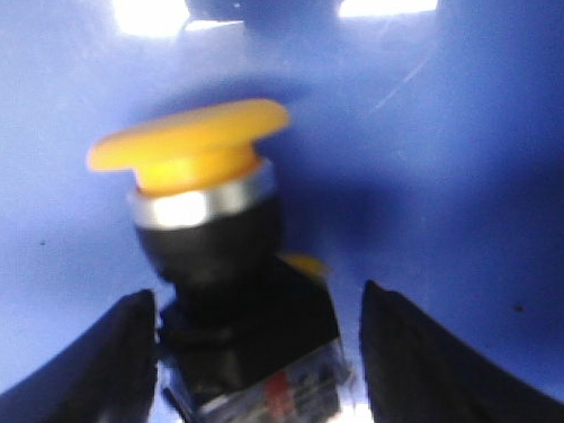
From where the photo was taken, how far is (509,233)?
0.13m

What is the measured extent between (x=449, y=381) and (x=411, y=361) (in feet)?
0.05

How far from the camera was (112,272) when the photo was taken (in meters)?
0.14

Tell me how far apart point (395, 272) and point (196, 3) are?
0.08m

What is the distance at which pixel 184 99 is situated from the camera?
0.402 feet

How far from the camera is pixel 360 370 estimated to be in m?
0.15

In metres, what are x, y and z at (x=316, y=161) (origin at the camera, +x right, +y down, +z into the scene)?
(0.008, -0.012, 0.128)

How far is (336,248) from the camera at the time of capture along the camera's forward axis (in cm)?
13.7

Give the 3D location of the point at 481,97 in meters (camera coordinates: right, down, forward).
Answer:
(0.043, -0.025, 0.121)

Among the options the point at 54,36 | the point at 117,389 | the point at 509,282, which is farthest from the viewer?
the point at 509,282

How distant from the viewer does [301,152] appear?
127 mm

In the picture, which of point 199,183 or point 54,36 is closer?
point 199,183

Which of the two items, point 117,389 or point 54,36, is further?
point 54,36

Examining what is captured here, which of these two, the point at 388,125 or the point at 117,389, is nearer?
the point at 117,389

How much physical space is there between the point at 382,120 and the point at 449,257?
38 millimetres

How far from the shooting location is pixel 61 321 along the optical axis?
5.74 inches

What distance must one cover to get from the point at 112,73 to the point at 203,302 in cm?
5.5

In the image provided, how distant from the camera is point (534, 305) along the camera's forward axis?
5.59 inches

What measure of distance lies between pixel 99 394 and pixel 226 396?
0.03m

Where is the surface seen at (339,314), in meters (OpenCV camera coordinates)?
(0.015, 0.027, 0.144)

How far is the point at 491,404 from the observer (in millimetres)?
78

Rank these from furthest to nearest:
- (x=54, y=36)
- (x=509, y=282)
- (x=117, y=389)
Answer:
(x=509, y=282) → (x=54, y=36) → (x=117, y=389)

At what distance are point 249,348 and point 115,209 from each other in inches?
2.04
